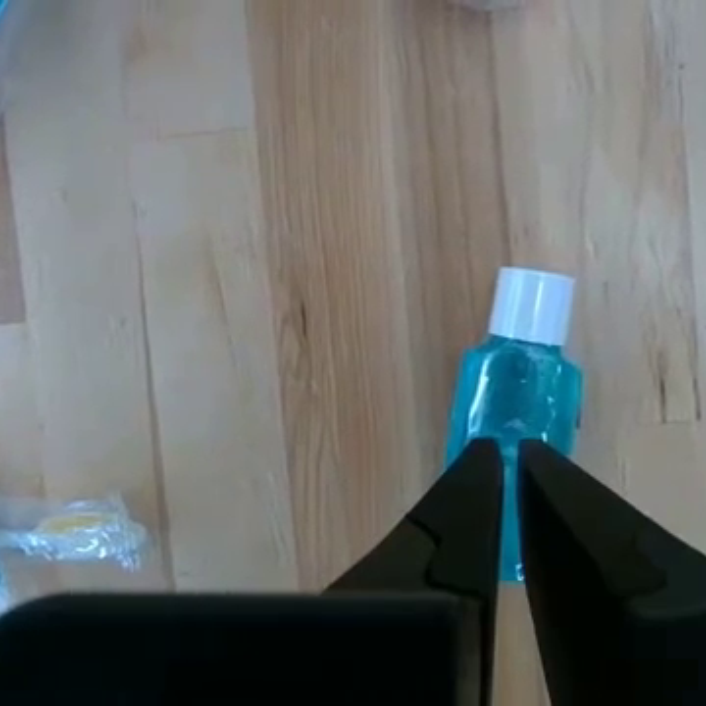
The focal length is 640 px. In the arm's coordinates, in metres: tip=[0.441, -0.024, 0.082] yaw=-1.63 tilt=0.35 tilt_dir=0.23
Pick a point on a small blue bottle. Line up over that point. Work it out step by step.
Small blue bottle: at (518, 385)
Where the gripper would land: (511, 415)
Offset right in the image ≈ 0.002 m
Offset up in the image ≈ 0.009 m
Image right, in the arm's axes = (cos(yaw), sin(yaw)) = (cos(-1.63), sin(-1.63)) = (-0.059, -0.998)
Image up, in the arm's axes = (-sin(yaw), cos(yaw)) = (0.998, -0.059)
Move = offset right · image right + offset up · image up = 0.002 · (-0.059, -0.998) + 0.009 · (0.998, -0.059) = (0.009, -0.003) m
Target = tip + move = (0.441, -0.024) + (0.009, -0.003) = (0.450, -0.027) m
Length of the move = √(0.009² + (-0.003)²) = 0.009 m
Lined up before moving (within 0.02 m)? 0.009 < 0.02, so yes
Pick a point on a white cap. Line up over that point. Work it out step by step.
White cap: at (532, 310)
Where the gripper would land: (511, 415)
Offset right in the image ≈ 0.006 m
Offset up in the image ≈ 0.029 m
Image right, in the arm's axes = (cos(yaw), sin(yaw)) = (cos(-1.63), sin(-1.63)) = (-0.059, -0.998)
Image up, in the arm's axes = (-sin(yaw), cos(yaw)) = (0.998, -0.059)
Move = offset right · image right + offset up · image up = 0.006 · (-0.059, -0.998) + 0.029 · (0.998, -0.059) = (0.029, -0.008) m
Target = tip + move = (0.441, -0.024) + (0.029, -0.008) = (0.470, -0.032) m
Length of the move = √(0.029² + (-0.008)²) = 0.030 m
Lined up before moving (within 0.02 m)? 0.030 ≥ 0.02, so no
